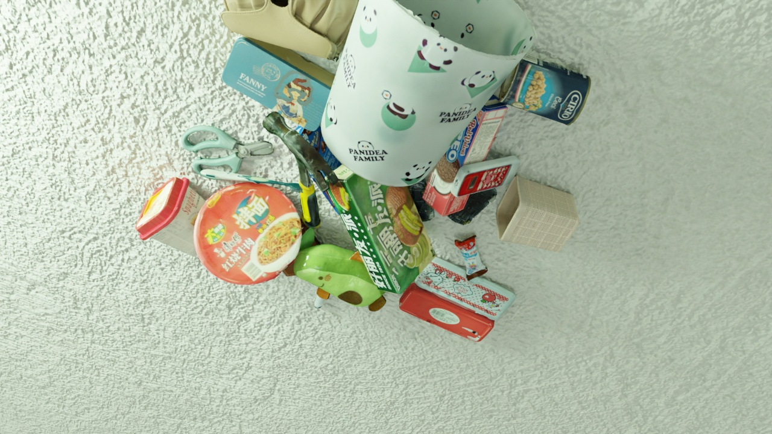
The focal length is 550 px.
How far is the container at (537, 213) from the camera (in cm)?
94.1
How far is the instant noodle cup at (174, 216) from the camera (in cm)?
105.5
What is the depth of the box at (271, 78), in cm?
86.5
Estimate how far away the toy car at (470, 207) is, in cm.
97.4
